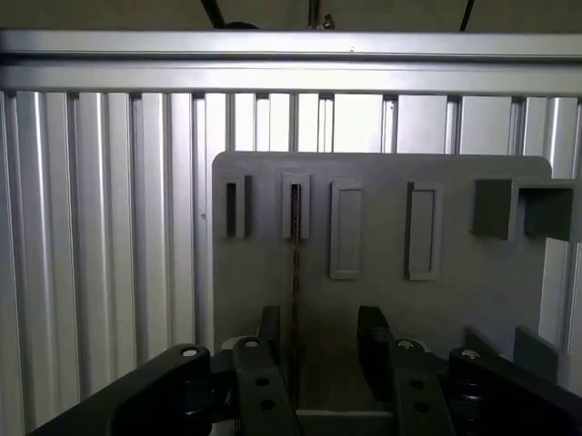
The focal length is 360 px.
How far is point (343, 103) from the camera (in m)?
0.220
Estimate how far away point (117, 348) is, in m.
0.239
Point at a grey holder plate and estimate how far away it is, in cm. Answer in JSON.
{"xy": [391, 244], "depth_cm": 22.0}
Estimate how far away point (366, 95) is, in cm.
22.0
